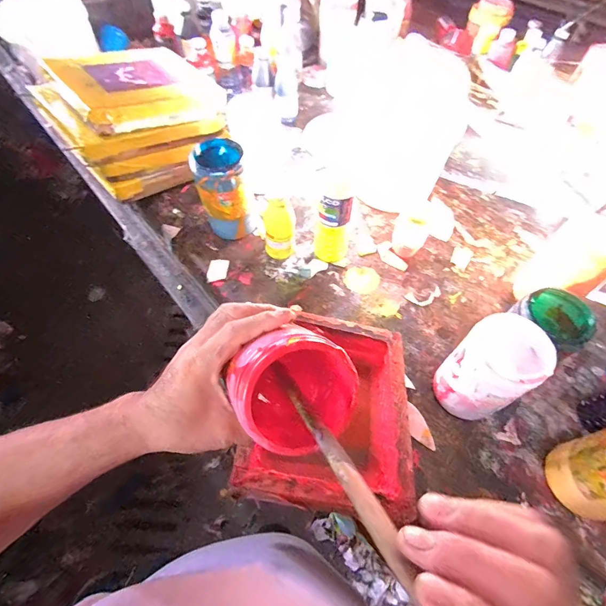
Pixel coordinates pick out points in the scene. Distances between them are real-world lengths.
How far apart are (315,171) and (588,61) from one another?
0.765 meters

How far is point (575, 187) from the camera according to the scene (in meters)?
0.797

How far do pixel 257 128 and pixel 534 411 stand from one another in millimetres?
778

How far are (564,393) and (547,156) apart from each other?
61.5 centimetres

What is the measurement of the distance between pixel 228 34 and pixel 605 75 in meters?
0.955

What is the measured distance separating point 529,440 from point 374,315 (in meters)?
0.295

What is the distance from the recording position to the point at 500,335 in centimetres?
42.3

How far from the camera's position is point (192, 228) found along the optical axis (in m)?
0.735

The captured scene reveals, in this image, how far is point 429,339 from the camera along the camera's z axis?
1.964ft

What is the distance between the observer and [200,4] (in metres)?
1.044

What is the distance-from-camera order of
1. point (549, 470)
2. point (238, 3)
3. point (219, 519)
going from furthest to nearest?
point (238, 3) > point (549, 470) > point (219, 519)

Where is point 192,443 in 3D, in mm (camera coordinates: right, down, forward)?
(-96, 122, 310)

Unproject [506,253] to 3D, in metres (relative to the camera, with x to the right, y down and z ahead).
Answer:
(0.408, -0.098, 0.706)

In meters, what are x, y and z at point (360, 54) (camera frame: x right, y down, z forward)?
(0.162, -0.701, 1.007)

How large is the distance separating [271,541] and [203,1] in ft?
4.481

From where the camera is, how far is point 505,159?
2.830 feet

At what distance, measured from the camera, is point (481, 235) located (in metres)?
0.730

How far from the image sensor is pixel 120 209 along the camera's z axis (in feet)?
2.391

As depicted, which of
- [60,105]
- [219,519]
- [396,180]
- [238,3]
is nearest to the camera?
[219,519]

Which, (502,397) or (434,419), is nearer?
(502,397)

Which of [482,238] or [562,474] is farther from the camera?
[482,238]

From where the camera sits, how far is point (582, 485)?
1.372 ft

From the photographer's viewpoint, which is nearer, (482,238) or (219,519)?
(219,519)
